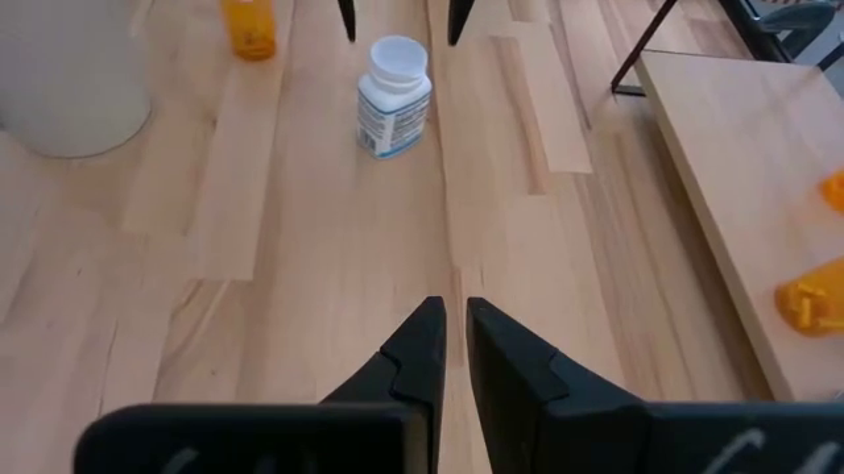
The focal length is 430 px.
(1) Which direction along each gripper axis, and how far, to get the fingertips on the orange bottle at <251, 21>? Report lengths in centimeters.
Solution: 15.1 centimeters left, 10.3 centimeters up, 29.7 centimeters forward.
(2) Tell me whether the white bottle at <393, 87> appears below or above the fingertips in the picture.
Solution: Above.
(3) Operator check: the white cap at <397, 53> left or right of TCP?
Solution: Left.
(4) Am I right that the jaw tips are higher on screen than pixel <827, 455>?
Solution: Yep.
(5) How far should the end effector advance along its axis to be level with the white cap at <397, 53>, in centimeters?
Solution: Around 21.9 centimeters.
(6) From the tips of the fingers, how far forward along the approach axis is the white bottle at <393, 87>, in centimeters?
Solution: Around 21.4 centimeters.
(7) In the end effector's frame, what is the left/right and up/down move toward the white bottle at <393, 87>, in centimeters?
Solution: 2.9 centimeters left, 5.2 centimeters up.
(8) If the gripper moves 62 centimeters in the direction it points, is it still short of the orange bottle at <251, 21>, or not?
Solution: Nope.
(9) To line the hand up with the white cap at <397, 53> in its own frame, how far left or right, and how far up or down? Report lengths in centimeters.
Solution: 2.6 centimeters left, 7.4 centimeters up.
